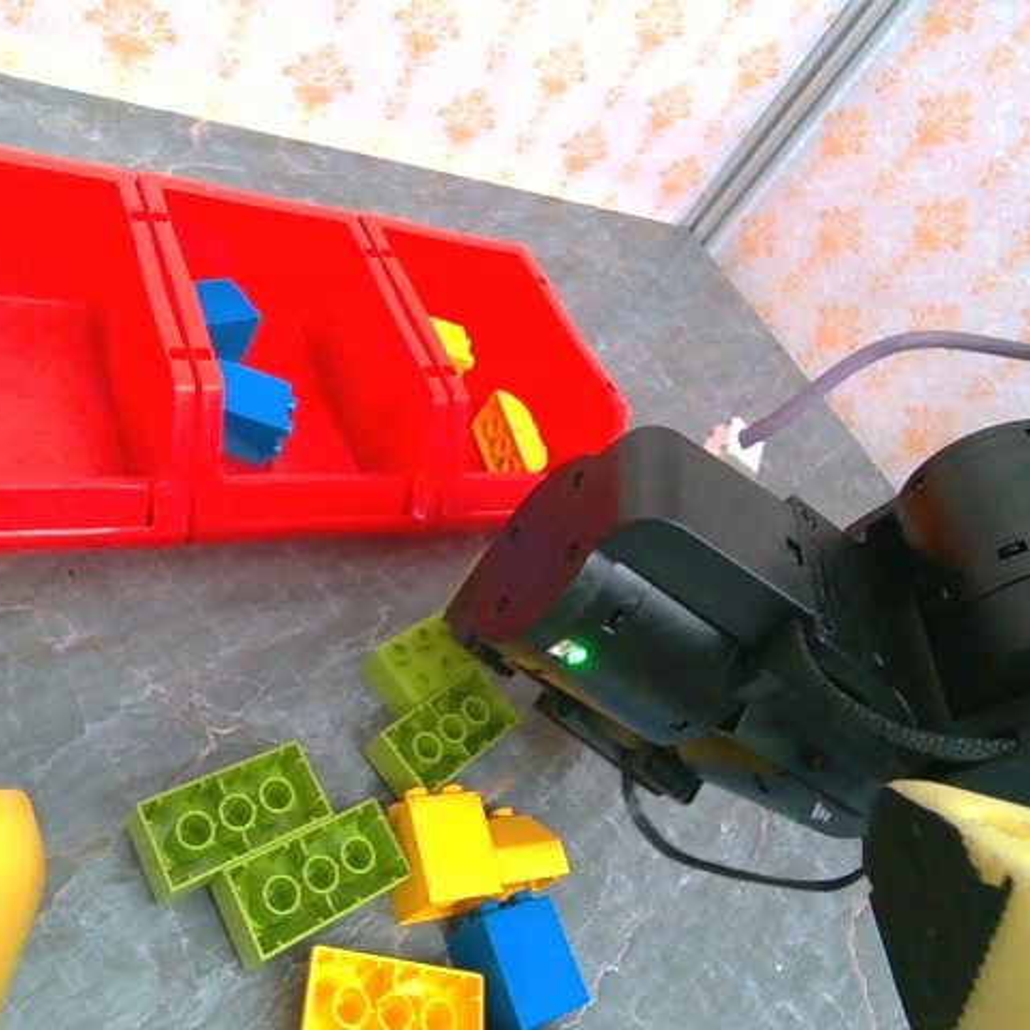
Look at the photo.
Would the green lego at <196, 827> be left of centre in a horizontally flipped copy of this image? No
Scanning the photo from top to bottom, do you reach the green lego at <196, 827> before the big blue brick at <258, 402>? No
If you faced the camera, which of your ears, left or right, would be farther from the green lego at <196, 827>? Left
